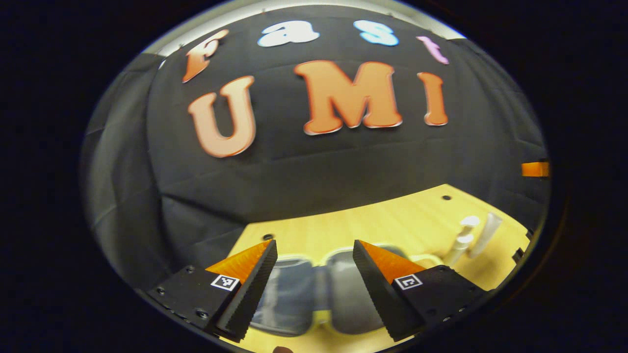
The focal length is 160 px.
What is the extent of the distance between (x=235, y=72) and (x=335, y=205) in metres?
0.739

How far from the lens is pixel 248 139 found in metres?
0.505

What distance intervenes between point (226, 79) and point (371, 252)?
0.647m

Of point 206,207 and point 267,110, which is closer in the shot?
point 267,110

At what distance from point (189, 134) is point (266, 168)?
0.386 m

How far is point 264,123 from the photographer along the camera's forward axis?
47.4 centimetres

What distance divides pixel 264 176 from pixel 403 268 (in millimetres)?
572

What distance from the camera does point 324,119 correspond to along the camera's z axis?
0.492 m

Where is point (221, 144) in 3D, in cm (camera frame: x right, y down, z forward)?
(-34.6, -15.1, 50.6)

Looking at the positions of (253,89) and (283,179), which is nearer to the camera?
(253,89)

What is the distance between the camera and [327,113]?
48.2 centimetres

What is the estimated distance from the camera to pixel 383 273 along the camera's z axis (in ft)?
0.256

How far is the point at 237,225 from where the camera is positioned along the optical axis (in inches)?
27.95

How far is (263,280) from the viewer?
92 mm

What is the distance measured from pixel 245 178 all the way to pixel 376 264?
59.4cm

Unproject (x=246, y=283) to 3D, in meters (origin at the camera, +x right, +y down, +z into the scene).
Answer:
(-0.041, 0.071, 0.069)

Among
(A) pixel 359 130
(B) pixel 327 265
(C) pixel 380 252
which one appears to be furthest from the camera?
(A) pixel 359 130

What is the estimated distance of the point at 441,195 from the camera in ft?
2.119

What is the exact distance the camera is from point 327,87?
433 millimetres

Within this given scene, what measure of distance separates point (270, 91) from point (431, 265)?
31.45 inches

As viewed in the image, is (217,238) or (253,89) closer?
(253,89)

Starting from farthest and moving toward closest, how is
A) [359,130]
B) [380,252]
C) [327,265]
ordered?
[359,130] → [327,265] → [380,252]

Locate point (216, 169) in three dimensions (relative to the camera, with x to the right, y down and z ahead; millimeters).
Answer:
(-400, -48, 560)
